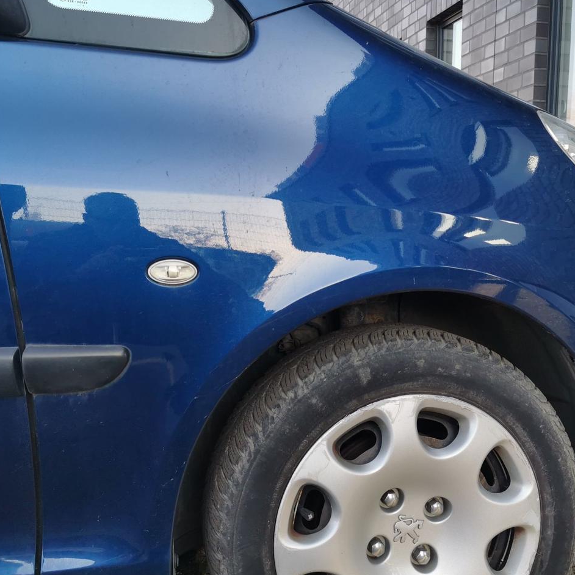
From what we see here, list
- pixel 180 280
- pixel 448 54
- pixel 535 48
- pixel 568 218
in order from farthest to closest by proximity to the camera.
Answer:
pixel 448 54, pixel 535 48, pixel 568 218, pixel 180 280

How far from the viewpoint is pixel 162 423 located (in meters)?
1.06

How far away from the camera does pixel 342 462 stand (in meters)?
1.11

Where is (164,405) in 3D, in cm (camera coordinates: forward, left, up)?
(106, 21, -21)

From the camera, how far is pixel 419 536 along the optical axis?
3.83 feet

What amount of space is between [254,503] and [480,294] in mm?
580

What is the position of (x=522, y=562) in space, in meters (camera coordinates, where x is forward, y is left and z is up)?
(1.21, -0.48, -0.56)

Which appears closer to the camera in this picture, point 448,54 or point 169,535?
point 169,535

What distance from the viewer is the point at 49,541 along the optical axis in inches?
41.6

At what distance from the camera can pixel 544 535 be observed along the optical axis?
1214 millimetres

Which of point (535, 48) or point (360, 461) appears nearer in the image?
point (360, 461)

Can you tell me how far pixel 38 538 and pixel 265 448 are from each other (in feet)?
1.37

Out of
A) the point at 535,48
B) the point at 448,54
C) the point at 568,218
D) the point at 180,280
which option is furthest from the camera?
the point at 448,54

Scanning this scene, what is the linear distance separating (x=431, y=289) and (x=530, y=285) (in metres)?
0.21

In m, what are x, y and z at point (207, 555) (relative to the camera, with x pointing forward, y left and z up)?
(1.18, 0.15, -0.52)

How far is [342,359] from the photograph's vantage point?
112 centimetres

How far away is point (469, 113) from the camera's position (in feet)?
3.97

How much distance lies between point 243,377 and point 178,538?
38cm

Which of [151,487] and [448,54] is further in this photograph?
[448,54]

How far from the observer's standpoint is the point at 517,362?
1.42 meters

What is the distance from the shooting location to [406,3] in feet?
25.2

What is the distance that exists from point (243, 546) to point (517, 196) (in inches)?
33.5

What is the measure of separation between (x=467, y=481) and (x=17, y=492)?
82 cm
